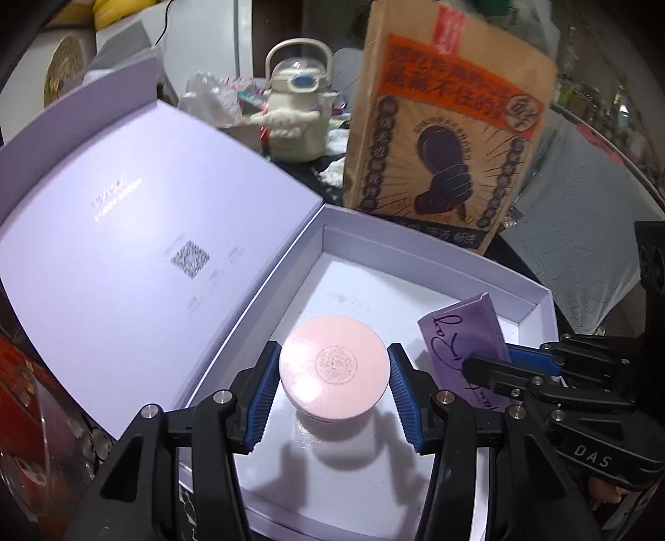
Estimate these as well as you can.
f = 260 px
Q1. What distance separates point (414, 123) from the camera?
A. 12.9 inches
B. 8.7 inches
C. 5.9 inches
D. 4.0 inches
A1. C

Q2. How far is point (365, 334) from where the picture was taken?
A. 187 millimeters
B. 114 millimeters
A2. B

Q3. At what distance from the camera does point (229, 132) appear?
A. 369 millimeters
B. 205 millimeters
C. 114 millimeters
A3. B

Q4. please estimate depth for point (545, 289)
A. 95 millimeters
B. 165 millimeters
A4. B

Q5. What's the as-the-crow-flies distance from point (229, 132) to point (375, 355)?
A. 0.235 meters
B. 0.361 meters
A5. A

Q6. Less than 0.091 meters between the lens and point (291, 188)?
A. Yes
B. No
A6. B

